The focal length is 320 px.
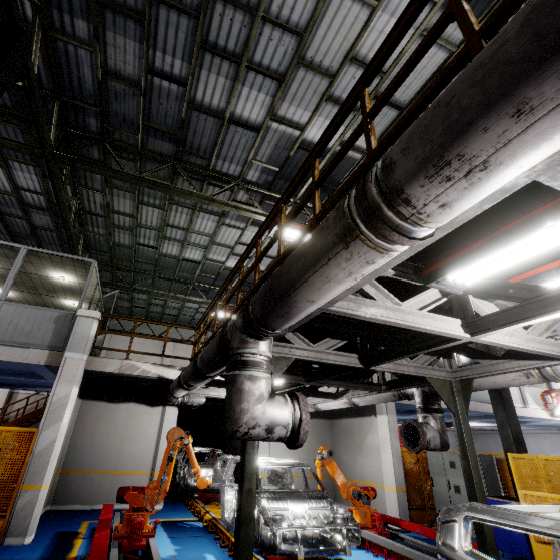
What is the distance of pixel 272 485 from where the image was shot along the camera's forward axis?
9503 mm

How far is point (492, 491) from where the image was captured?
10.00m

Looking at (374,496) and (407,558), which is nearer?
(407,558)

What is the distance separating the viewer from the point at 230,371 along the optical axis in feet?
11.7

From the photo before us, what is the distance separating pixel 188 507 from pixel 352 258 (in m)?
13.1

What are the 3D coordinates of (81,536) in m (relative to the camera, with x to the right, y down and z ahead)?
(-4.81, 6.19, 7.75)

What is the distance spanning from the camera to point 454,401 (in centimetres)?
598

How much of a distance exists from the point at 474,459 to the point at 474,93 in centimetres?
622

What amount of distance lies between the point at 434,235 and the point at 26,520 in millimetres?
10099

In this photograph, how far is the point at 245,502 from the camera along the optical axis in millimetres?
3936

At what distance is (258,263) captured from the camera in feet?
17.9

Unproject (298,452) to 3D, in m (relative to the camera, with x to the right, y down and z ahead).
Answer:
(0.74, 7.37, 14.04)

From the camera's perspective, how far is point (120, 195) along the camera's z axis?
10.3 m

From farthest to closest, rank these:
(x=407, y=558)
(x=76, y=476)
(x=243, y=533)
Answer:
1. (x=76, y=476)
2. (x=407, y=558)
3. (x=243, y=533)

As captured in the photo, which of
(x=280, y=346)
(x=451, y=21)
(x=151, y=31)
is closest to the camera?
(x=451, y=21)

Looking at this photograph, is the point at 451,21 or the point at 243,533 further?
the point at 243,533

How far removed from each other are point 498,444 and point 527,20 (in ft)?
108

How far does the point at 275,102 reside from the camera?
23.8ft

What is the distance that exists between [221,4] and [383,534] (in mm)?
12025

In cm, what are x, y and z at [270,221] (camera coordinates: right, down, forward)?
(-16, -97, 527)

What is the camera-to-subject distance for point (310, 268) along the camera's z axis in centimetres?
232

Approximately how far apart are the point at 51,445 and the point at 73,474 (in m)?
4.00

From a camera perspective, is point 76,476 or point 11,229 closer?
point 76,476
